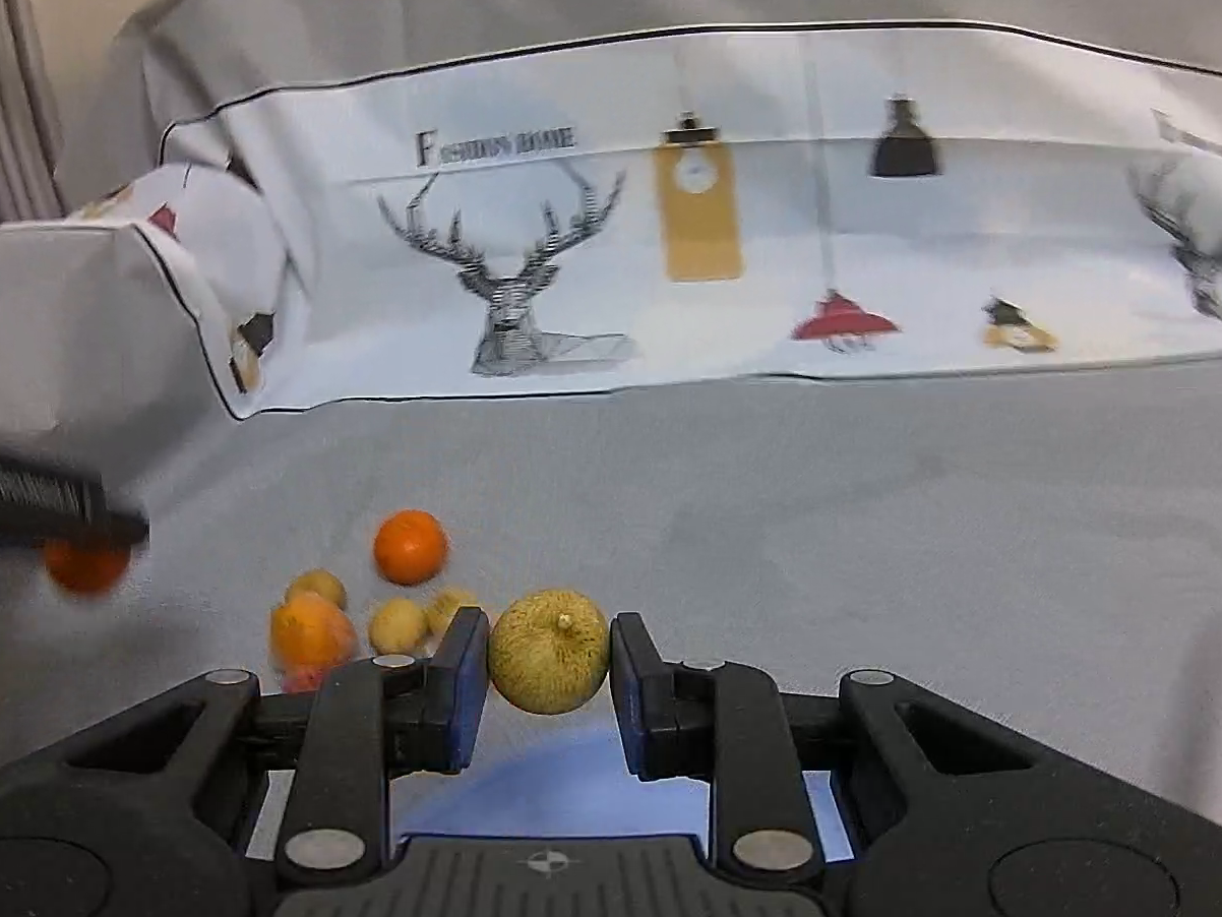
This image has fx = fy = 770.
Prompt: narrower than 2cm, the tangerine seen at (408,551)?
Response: No

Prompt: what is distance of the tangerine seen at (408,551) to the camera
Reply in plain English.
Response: The depth is 36.9cm.

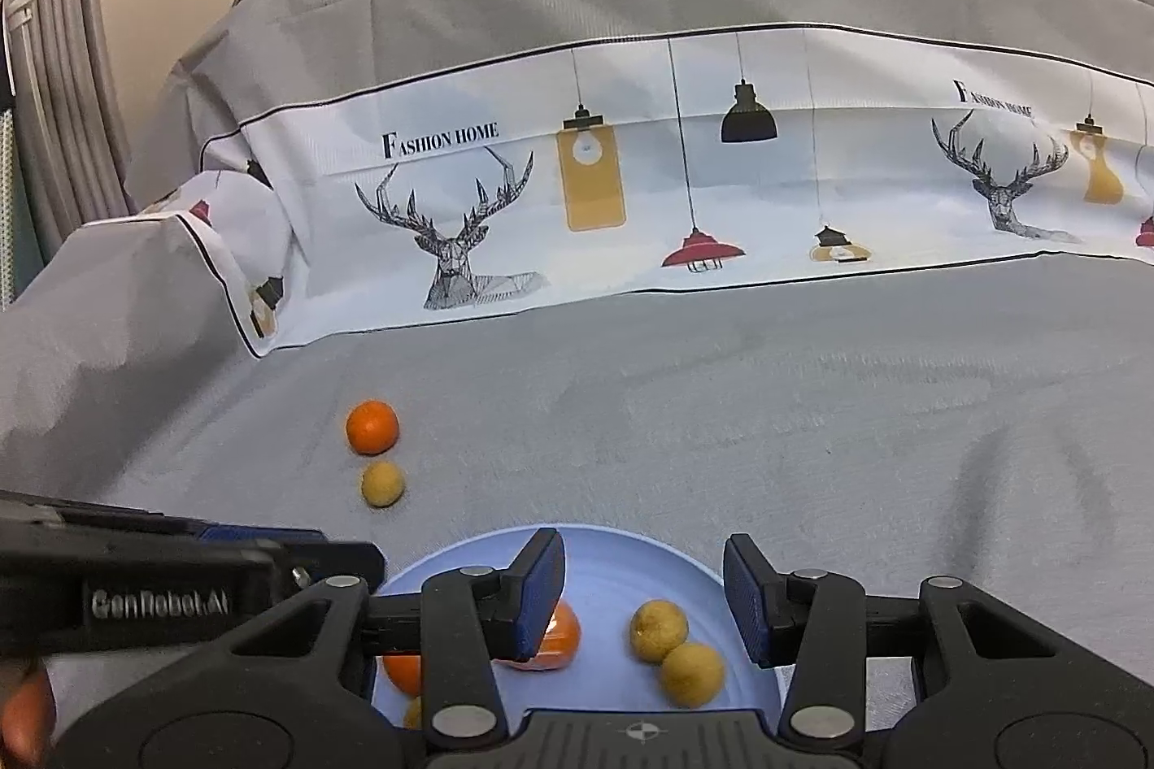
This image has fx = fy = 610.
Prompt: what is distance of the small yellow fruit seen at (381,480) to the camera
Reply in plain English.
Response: The depth is 34.3cm.

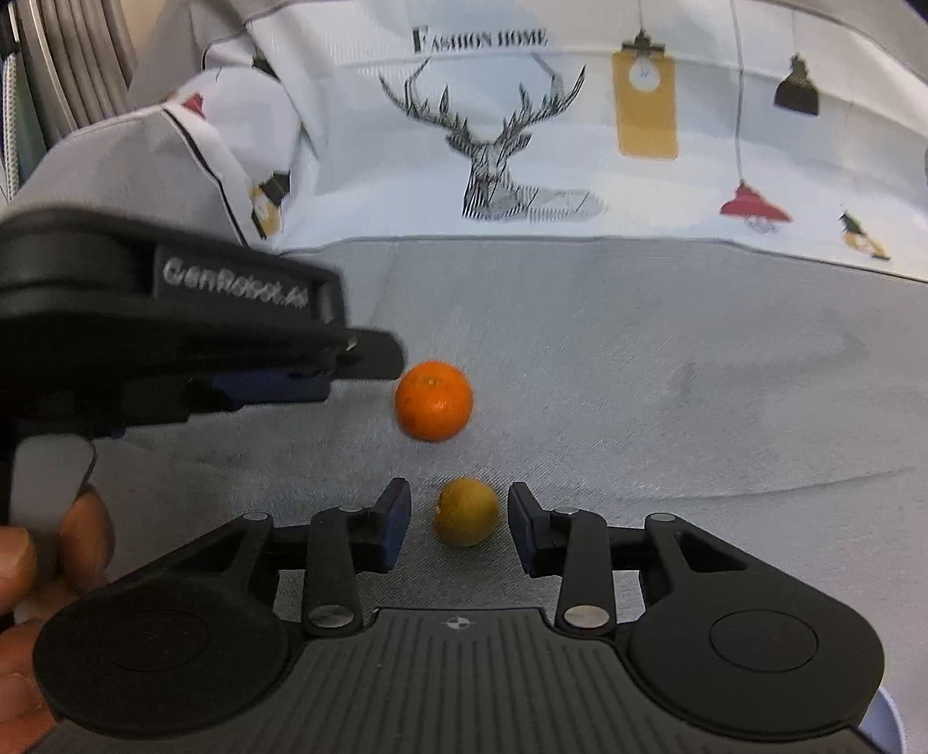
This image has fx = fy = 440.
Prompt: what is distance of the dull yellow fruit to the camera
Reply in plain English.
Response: The depth is 16.9cm.

